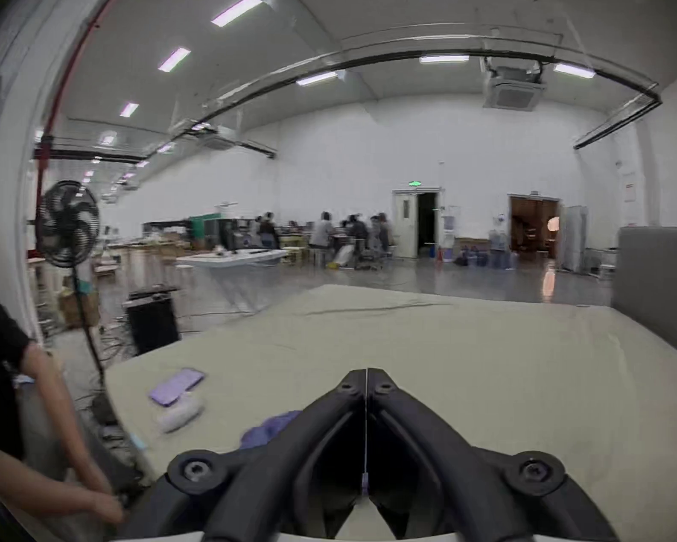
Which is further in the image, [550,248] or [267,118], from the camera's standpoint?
[267,118]

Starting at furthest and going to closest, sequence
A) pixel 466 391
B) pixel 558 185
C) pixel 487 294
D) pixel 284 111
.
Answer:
pixel 284 111, pixel 558 185, pixel 487 294, pixel 466 391

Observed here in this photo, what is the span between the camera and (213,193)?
1028.9 cm

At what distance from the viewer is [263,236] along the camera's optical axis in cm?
592.2

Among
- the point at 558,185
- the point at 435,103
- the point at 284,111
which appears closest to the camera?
the point at 558,185

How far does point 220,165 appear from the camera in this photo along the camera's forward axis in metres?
9.920

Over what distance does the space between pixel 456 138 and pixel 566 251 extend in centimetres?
454.4

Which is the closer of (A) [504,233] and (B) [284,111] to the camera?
(A) [504,233]

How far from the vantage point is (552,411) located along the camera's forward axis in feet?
1.127

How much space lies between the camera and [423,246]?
290.06 inches

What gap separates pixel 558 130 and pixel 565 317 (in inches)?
306.01

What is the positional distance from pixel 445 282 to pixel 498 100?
135.88 inches

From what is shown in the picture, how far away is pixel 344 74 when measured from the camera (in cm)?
468.7

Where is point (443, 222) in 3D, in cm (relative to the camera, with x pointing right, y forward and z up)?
(294.1, 630.2, 137.0)

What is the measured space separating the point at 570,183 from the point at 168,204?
15809mm

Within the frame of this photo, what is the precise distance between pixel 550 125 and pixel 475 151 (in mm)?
2789

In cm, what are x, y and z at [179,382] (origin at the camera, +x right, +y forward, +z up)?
(-42.7, 51.8, -29.3)

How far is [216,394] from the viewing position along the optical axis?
51.5 centimetres

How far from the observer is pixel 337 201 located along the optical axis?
7.783 metres

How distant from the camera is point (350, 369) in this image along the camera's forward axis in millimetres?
654

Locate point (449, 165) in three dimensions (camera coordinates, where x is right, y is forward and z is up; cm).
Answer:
(316.9, 612.0, 307.7)

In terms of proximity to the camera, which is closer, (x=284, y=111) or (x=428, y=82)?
(x=428, y=82)

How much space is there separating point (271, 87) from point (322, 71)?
108.5 centimetres
